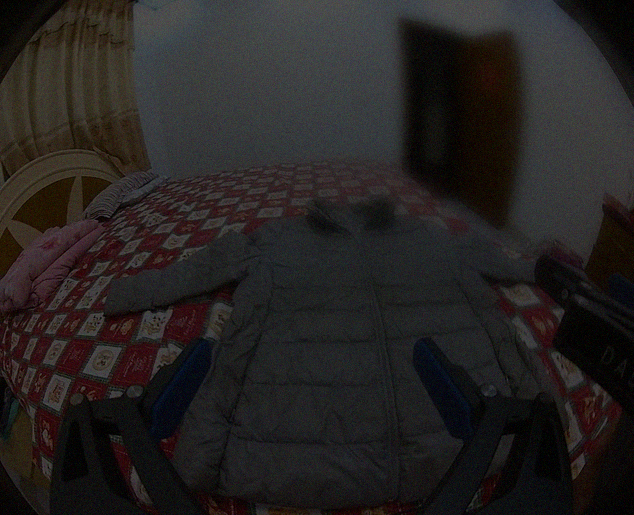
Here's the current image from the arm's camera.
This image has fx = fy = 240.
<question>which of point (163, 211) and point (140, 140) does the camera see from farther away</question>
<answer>The more distant is point (140, 140).</answer>
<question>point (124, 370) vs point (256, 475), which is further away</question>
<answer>Point (124, 370) lies farther out.</answer>
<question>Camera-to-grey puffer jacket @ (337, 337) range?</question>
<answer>Estimated at 32.7 cm.</answer>
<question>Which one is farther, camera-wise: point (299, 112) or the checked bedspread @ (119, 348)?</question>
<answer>Point (299, 112) is further.</answer>
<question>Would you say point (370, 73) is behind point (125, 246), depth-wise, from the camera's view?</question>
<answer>Yep.</answer>
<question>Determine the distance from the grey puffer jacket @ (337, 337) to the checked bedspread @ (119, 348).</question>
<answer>Approximately 39.2 cm.</answer>
